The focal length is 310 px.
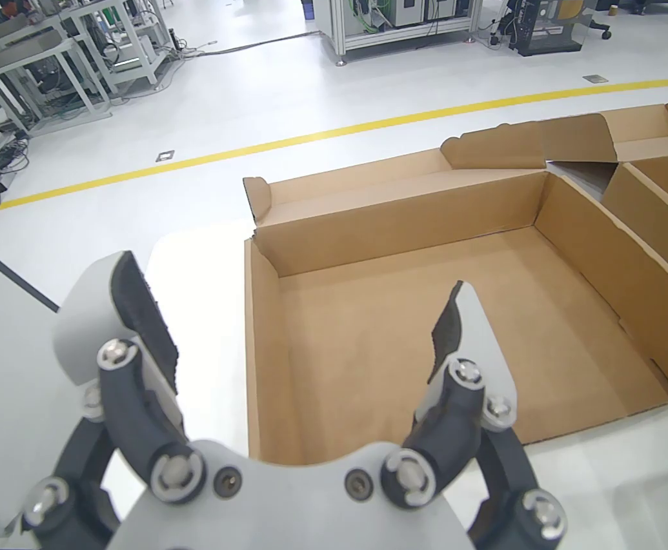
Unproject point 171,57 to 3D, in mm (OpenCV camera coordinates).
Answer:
(-2010, -2736, 3467)

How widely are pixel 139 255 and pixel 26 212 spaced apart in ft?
4.255

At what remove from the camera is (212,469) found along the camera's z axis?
0.060 metres

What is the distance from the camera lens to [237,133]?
2.162m

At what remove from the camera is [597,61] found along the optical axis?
238.2 cm

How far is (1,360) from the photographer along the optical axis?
384 mm

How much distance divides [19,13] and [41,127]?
1410mm

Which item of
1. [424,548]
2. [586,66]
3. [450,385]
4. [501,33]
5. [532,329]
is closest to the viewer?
[424,548]

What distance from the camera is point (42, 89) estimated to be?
2.929 m

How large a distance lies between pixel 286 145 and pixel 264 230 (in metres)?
1.870

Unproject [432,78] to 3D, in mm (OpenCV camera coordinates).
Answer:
(756, -1506, 2396)

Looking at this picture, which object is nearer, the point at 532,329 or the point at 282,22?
the point at 532,329

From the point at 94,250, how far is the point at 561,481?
1984 millimetres

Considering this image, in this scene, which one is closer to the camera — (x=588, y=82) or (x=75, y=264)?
(x=75, y=264)

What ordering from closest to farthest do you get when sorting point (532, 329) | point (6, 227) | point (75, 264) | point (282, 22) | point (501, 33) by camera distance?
point (532, 329) → point (75, 264) → point (6, 227) → point (501, 33) → point (282, 22)

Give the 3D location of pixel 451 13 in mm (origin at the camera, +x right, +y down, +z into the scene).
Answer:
(1052, -2319, 2699)

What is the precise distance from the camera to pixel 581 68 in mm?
2320

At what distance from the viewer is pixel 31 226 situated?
5.683 ft

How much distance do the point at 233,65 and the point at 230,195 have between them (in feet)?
7.858

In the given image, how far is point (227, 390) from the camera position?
0.280 m

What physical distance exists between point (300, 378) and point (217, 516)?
228 millimetres

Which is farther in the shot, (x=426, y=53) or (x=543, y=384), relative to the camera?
(x=426, y=53)

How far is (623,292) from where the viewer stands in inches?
11.06
